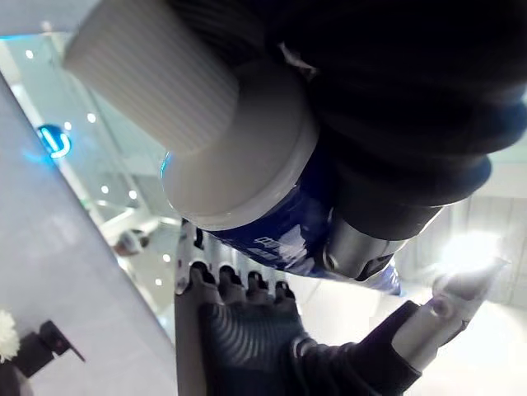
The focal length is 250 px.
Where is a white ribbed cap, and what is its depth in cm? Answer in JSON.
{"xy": [132, 51], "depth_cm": 4.7}
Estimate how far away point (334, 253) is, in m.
0.091
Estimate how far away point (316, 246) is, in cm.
9.1
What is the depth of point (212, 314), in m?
0.103
